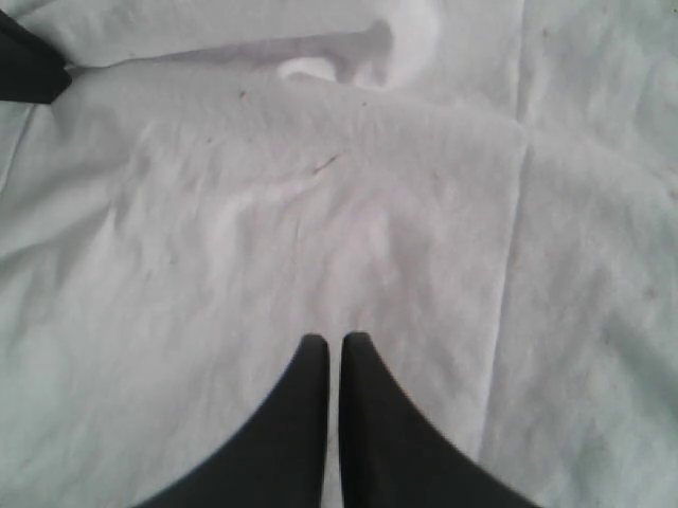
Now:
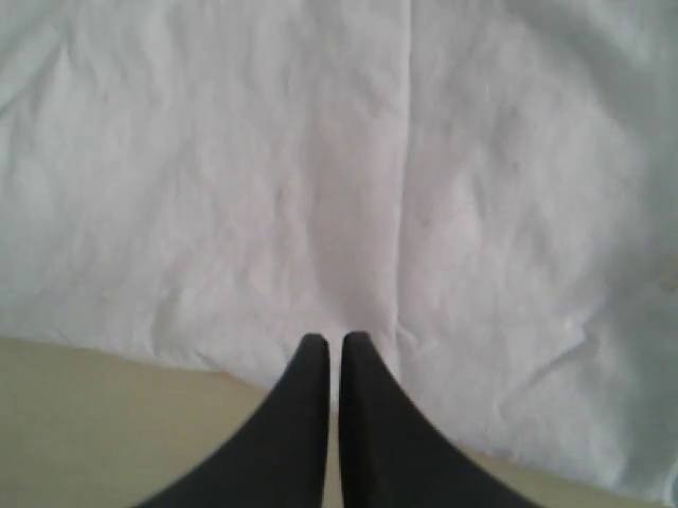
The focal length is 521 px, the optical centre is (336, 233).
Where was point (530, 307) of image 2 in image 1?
out of view
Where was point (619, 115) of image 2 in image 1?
out of view
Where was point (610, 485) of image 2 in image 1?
out of view
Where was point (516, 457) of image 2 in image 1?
out of view
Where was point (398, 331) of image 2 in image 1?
out of view
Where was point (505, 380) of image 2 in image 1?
out of view
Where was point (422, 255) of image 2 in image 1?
out of view
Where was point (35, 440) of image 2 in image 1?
out of view
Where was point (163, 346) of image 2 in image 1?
out of view
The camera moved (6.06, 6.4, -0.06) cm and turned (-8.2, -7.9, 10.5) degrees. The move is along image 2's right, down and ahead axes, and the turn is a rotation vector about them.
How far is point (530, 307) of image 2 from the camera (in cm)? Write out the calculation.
In image 1: out of view, so can't triangulate
Depth by eye ≈ 17.6 cm
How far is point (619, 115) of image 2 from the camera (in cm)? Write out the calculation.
In image 1: out of view, so can't triangulate
Depth by eye ≈ 16.8 cm
